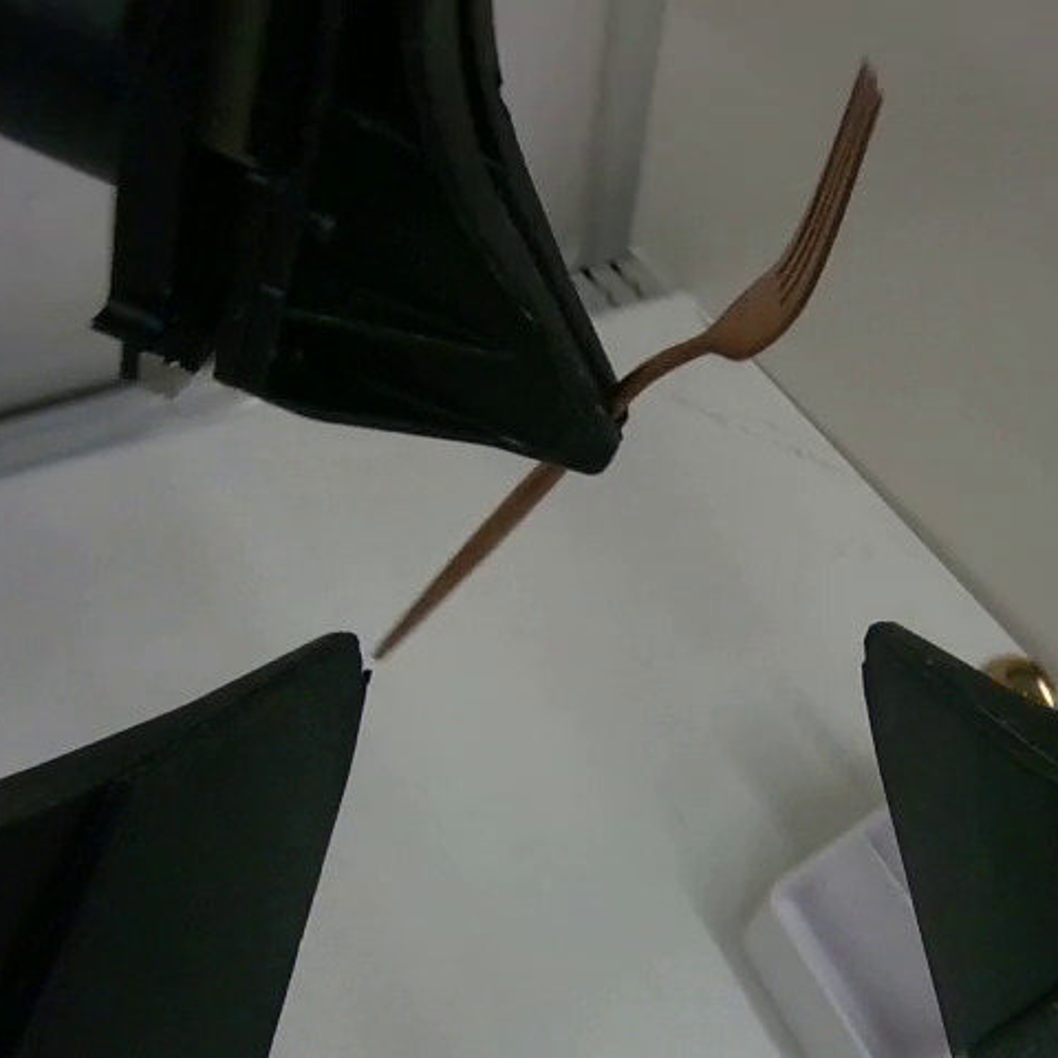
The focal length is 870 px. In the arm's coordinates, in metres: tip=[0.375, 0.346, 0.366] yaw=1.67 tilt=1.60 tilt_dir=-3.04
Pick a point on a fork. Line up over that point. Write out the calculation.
Fork: at (768, 307)
Going straight down, the gripper lands at: (507, 1056)
Error right in the image ≈ 0.028 m
Error up in the image ≈ 0.072 m
Image right, in the arm's axes = (cos(yaw), sin(yaw)) = (cos(1.67), sin(1.67)) = (-0.099, 0.995)
Image up, in the arm's axes = (-sin(yaw), cos(yaw)) = (-0.995, -0.099)
Move = error right × image right + error up × image up = 0.028 × (-0.099, 0.995) + 0.072 × (-0.995, -0.099) = (-0.074, 0.021) m
New position = tip + move = (0.375, 0.346) + (-0.074, 0.021) = (0.301, 0.367) m
Length of the move = √((-0.074)² + 0.021²) = 0.077 m
Lined up to begin with (within 0.02 m)? 0.077 ≥ 0.02, so no
